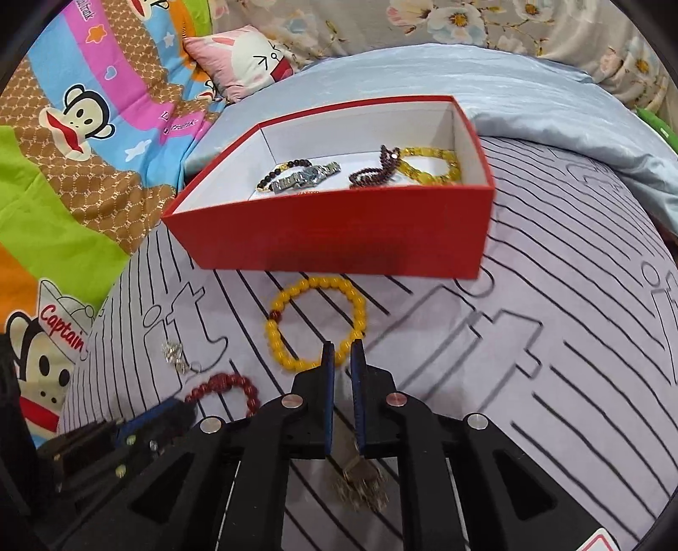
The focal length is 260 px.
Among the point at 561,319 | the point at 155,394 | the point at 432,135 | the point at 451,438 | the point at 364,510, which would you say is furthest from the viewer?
the point at 432,135

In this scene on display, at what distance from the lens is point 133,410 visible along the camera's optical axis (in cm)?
14.7

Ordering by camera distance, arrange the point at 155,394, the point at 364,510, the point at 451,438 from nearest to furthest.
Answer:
the point at 451,438 → the point at 364,510 → the point at 155,394

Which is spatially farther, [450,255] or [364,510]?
[450,255]

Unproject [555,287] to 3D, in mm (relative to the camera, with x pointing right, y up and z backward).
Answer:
(136, -1, -125)

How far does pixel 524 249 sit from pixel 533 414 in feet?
0.36

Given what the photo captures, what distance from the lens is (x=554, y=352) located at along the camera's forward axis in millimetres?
105

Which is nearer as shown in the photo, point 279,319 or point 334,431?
point 334,431

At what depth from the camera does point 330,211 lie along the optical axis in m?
0.13

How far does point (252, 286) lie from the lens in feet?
0.62

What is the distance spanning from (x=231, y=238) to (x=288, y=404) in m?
0.13

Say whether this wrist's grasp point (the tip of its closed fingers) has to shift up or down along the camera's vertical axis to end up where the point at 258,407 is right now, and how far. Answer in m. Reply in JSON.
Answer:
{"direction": "down", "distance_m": 0.033}

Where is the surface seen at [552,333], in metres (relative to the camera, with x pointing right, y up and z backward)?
(0.120, -0.027, -0.111)

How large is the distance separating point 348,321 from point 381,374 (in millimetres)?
60

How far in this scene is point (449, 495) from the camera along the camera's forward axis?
0.04 metres

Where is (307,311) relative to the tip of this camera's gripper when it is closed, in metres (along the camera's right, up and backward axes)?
(-0.022, 0.020, -0.034)

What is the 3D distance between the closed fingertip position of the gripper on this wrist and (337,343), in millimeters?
17

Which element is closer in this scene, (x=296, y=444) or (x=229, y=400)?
(x=296, y=444)

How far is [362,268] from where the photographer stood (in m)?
0.16

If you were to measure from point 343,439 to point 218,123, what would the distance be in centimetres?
66.8

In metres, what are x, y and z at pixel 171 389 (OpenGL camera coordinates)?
(-0.123, -0.076, -0.153)

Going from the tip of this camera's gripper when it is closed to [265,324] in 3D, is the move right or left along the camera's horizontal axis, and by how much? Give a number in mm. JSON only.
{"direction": "left", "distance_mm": 50}

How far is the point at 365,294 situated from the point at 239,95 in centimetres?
87.5

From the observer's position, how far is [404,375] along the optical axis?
4.95 inches

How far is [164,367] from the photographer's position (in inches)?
6.50

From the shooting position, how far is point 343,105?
234 mm

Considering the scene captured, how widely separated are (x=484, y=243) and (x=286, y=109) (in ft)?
1.38
